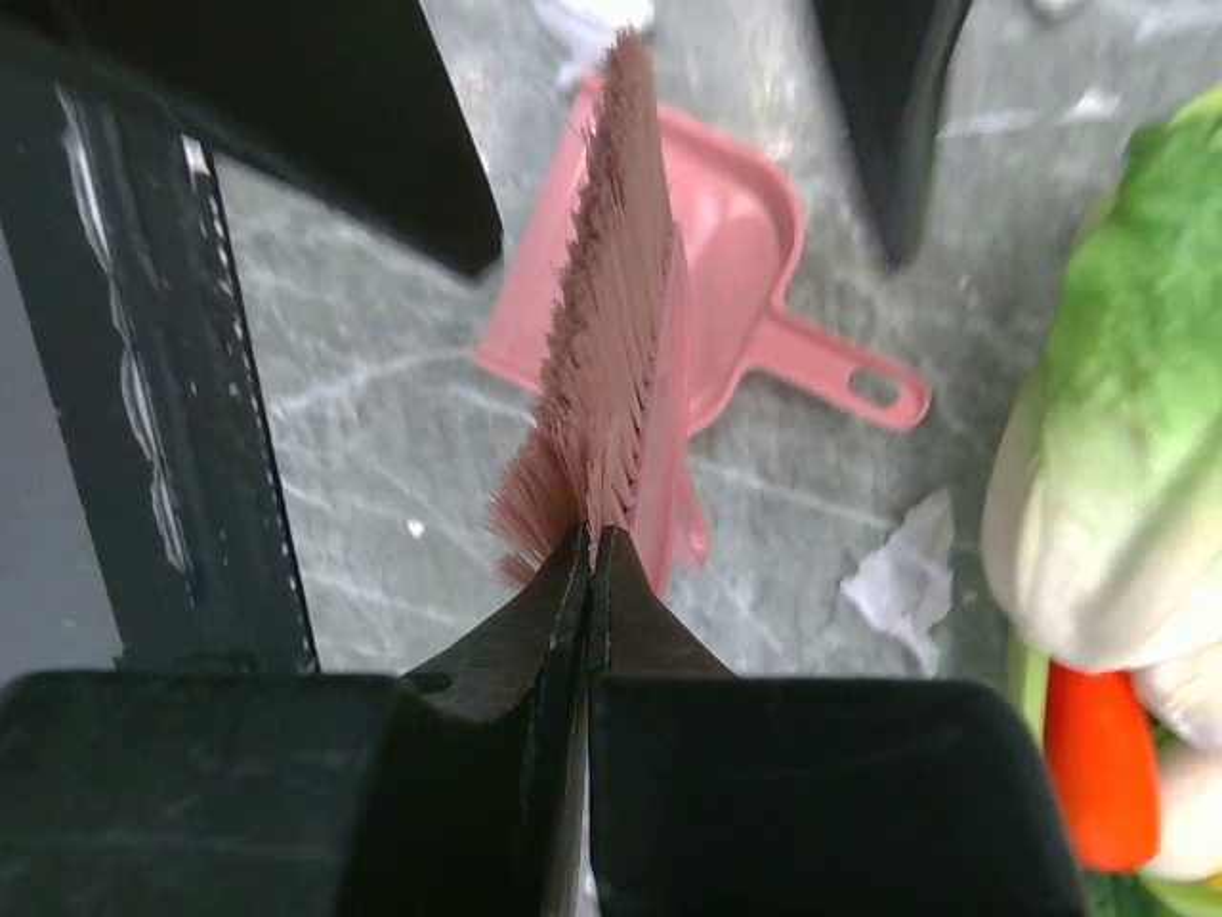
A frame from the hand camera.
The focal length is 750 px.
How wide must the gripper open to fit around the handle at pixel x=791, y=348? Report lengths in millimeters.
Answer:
Around 27 millimeters.
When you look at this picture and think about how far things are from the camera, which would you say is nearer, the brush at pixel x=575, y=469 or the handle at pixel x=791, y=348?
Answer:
The brush.
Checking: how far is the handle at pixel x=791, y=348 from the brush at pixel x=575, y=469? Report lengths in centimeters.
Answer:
Around 22.3 centimeters.
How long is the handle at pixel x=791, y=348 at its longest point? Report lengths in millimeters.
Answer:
Around 82 millimeters.
